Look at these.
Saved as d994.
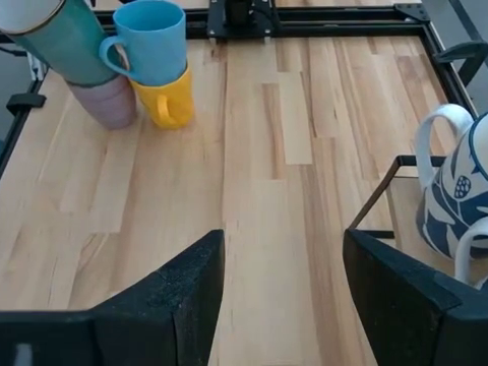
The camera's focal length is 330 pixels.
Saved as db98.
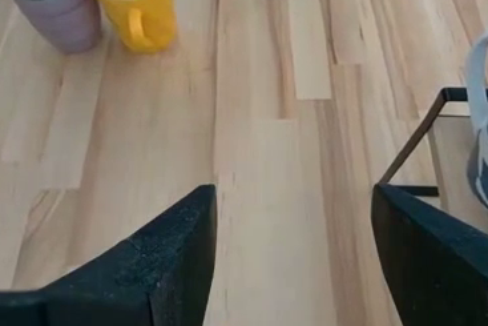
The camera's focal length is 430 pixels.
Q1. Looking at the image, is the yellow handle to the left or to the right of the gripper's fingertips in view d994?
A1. left

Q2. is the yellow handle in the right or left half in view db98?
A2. left

